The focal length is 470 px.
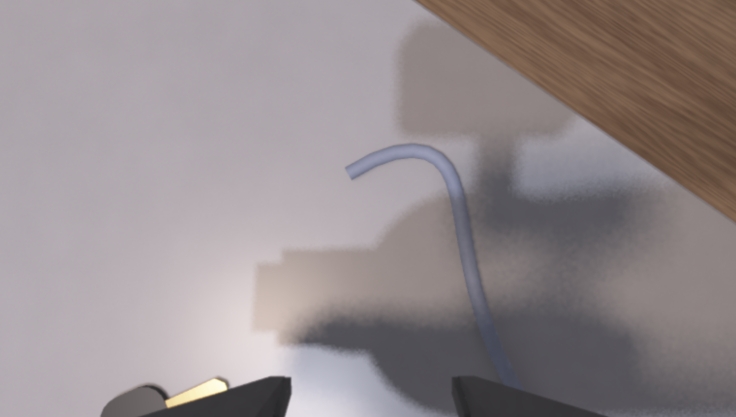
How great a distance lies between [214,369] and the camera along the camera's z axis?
18.8 cm

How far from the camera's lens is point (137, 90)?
20.5cm

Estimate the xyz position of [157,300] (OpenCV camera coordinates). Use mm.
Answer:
(-86, 37, 193)

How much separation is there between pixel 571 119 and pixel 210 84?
0.155 metres

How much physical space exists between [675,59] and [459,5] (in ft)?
1.606

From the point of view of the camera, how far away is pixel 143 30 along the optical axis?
0.209 m

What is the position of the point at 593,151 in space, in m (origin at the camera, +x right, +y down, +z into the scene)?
(0.093, -0.023, 0.196)

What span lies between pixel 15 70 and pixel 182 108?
7.8 centimetres

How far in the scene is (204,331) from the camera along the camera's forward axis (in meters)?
0.190

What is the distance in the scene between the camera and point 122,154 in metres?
0.202

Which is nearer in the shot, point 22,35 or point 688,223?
point 688,223

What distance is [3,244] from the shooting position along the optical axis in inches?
7.79

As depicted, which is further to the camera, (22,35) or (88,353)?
(22,35)

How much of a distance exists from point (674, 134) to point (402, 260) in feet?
3.492

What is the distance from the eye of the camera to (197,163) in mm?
200

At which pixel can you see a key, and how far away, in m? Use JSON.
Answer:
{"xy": [152, 401], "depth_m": 0.184}

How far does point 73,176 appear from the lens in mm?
201
